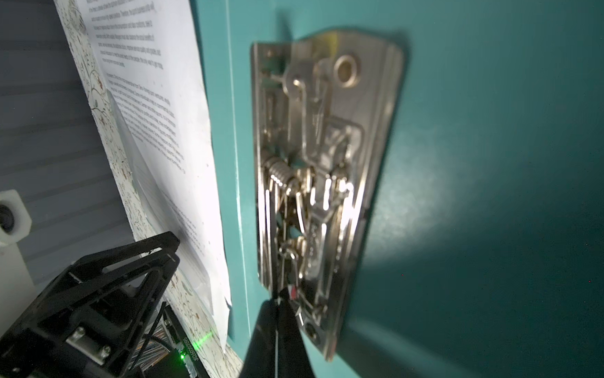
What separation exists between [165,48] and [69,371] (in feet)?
0.65

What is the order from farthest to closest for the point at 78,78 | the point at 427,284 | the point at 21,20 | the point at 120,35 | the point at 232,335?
the point at 78,78 → the point at 21,20 → the point at 232,335 → the point at 120,35 → the point at 427,284

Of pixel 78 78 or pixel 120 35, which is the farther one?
pixel 78 78

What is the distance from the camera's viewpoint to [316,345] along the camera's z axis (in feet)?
0.31

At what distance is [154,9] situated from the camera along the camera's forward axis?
0.09m

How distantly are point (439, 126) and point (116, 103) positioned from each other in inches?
10.89

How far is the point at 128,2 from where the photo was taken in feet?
0.36

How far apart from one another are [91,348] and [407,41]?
0.23m

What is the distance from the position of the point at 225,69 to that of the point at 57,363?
0.20 metres

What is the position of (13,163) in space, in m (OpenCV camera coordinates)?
(-0.476, -0.039, 0.333)

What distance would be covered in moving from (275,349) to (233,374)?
20.6 centimetres

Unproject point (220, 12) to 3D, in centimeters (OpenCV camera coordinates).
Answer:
(-2.5, -5.0, 6.6)

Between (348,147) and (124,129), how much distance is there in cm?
25.8

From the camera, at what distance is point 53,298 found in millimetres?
138

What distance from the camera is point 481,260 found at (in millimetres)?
47

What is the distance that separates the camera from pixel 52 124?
0.35 meters

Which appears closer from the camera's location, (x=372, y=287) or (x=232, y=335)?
(x=372, y=287)

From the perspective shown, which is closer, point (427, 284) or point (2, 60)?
point (427, 284)

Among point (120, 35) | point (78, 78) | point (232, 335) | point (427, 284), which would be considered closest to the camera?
point (427, 284)

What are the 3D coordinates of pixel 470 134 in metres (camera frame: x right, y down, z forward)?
(0.027, -0.008, 0.041)

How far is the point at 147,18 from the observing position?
10.0 centimetres

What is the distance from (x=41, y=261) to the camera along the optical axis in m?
0.41

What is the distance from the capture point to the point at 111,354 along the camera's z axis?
0.491 ft
